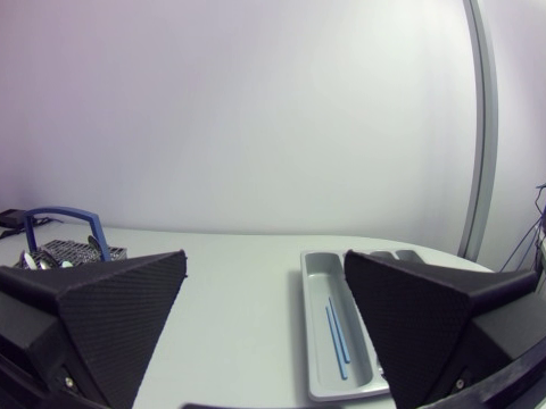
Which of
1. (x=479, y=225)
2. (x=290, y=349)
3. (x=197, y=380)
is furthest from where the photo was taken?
(x=479, y=225)

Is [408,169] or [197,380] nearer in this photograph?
[197,380]

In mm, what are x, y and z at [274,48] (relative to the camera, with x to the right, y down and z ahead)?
(7, -463, 668)

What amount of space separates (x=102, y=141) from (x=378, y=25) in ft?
3.317

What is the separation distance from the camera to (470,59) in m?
0.639

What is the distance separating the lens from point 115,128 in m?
0.736

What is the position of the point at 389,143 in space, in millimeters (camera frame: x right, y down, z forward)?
(371, -189, 747)

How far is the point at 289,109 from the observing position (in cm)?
72.4

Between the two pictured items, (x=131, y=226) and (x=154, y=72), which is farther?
(x=131, y=226)

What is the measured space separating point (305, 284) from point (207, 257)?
0.312 m

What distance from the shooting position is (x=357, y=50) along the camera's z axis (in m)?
0.664

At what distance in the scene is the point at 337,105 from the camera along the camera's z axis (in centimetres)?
71.8

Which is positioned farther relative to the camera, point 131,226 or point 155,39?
point 131,226

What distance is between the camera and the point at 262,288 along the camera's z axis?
20.85 inches

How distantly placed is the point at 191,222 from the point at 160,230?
0.409ft

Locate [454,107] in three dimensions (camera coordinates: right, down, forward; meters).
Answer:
(0.642, -0.332, 0.699)

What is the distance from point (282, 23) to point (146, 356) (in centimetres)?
83.2

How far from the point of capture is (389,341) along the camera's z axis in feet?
0.225

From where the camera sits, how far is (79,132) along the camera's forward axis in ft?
2.414

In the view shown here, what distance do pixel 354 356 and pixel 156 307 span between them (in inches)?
14.11

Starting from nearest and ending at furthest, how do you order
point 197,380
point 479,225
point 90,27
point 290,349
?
point 197,380, point 290,349, point 479,225, point 90,27

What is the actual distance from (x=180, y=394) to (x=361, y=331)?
10.68 inches

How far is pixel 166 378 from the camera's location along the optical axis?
0.925ft
